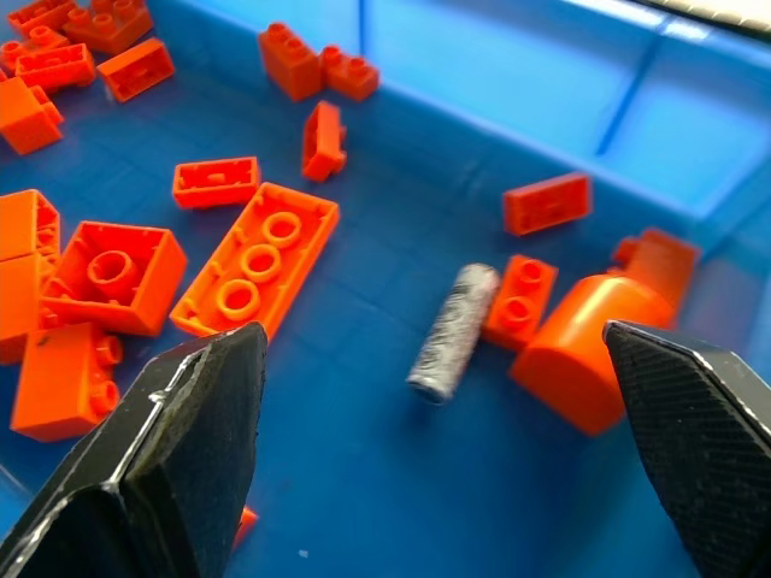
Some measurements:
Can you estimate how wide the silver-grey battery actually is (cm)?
1.4 centimetres
